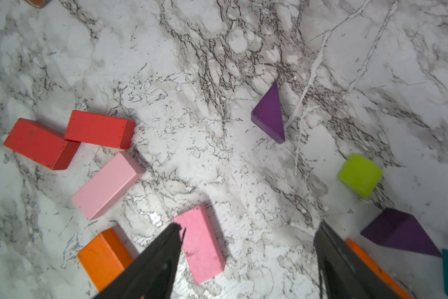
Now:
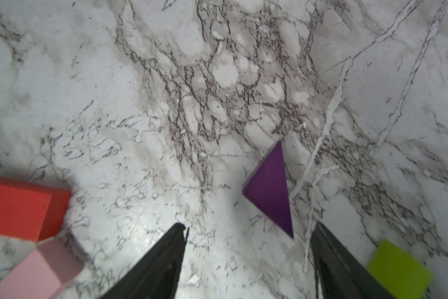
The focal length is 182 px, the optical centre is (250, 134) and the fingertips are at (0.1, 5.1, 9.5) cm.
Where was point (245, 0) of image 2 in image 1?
out of view
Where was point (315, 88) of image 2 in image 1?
[302, 52]
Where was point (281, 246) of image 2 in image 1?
[278, 158]
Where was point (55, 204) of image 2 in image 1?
[127, 128]
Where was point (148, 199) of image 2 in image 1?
[186, 128]
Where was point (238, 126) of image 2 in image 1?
[247, 79]
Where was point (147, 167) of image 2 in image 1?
[185, 107]
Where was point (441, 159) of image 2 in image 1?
[396, 101]
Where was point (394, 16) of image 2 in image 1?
out of view
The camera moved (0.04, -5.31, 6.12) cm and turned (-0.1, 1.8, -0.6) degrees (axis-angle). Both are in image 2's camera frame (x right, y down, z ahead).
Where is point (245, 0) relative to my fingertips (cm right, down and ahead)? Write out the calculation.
In image 1: out of view, so can't triangulate
Depth ≈ 16.6 cm
Right of the camera ≈ -0.5 cm
Down from the camera ≈ -11.3 cm
From the fingertips = (right, down, depth) − fingertips = (-0.5, -11.3, 16.6) − (0.1, 5.1, 9.5) = (-0.6, -16.4, 7.1) cm
Is that point where the fingertips would close? no
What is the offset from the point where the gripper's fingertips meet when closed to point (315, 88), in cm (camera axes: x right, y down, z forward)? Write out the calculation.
In image 1: (302, 52)
Lens distortion: small, but non-square pixels can throw off triangulation
Depth ≈ 15.6 cm
Right of the camera ≈ 5.5 cm
Down from the camera ≈ -3.6 cm
From the fingertips = (right, down, depth) − fingertips = (5.5, -3.6, 15.6) − (0.1, 5.1, 9.5) = (5.4, -8.7, 6.1) cm
Is that point where the fingertips would close? no
